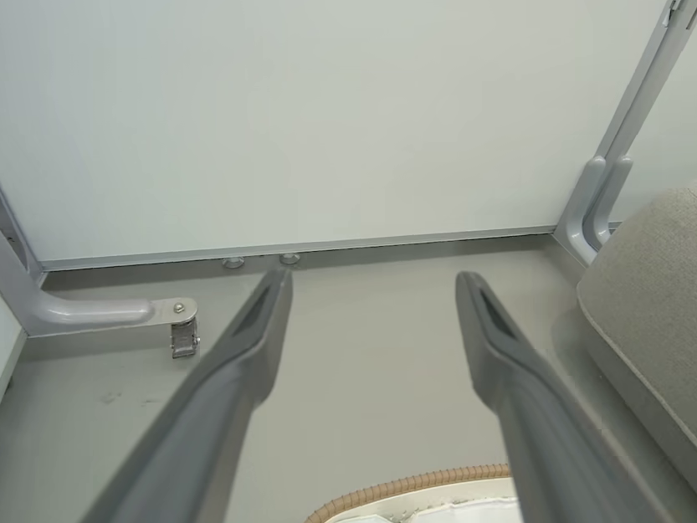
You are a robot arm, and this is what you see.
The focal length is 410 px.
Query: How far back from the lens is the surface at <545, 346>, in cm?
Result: 68.1
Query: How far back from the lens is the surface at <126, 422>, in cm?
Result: 52.5
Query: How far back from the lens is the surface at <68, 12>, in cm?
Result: 42.6
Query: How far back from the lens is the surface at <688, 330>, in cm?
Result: 44.0
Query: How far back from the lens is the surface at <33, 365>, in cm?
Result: 57.0
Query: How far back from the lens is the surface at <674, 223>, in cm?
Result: 46.5
